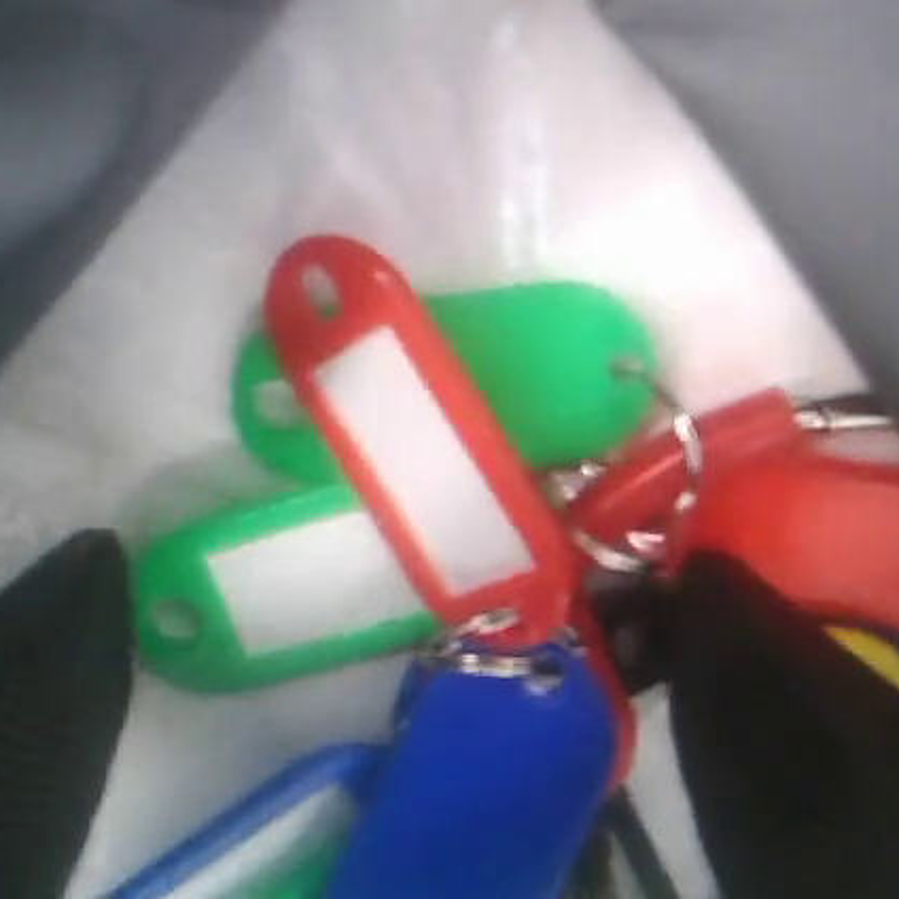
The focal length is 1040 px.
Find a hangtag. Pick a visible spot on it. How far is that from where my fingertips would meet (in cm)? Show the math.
Where the fingertips would meet: pixel (403, 621), depth ≈ 12.0 cm
Hangtag: pixel (480, 539), depth ≈ 11.3 cm
Ahead = object depth - fingertip depth = 11.3 - 12.0 = -0.7 cm
Right of the fingertips ≈ 0.8 cm
Down from the fingertips ≈ -1.1 cm
Straight-line distance = sqrt(ahead^2 + right^2 + down^2) = sqrt((-0.7)^2 + 0.8^2 + (-1.1)^2) = 1.5 cm
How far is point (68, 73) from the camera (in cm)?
10.4
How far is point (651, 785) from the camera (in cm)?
11.8
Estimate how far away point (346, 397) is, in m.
0.112
